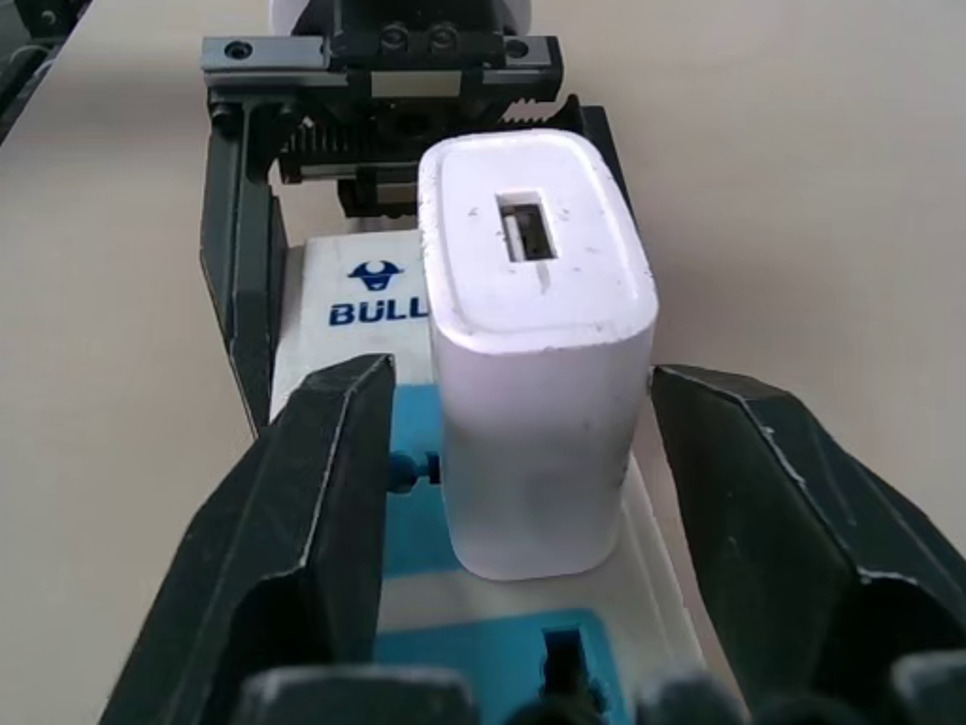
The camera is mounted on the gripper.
Teleop here, how wide is the white charger near (538, 363) so I can set the jaws?
25 mm
How long would the white charger near (538, 363) be if I held it up to a ruler?
A) 63 mm
B) 33 mm
A
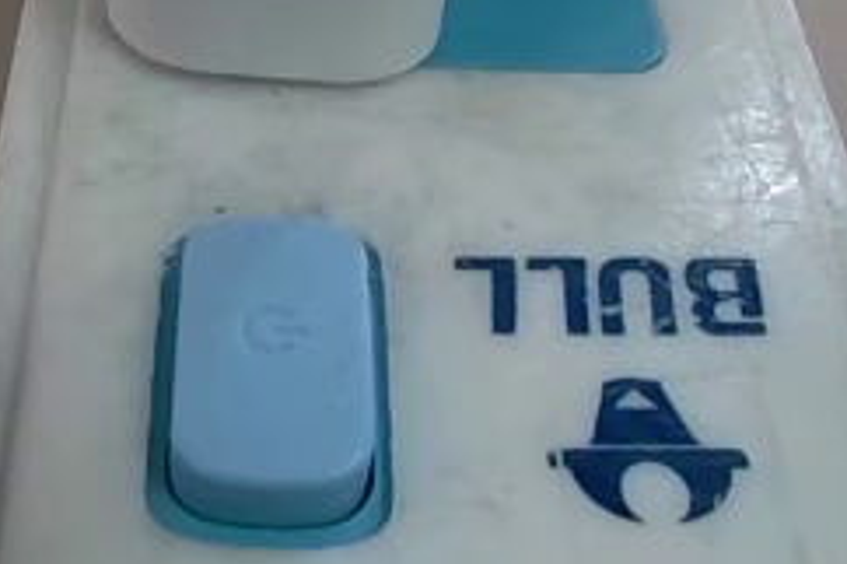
Teleop here, how wide is the blue switch near (267, 373) so I can set the jaws?
A) 26 mm
B) 13 mm
C) 52 mm
D) 104 mm
B
How long would the blue switch near (267, 373) be if I held it up to a ruler?
19 mm
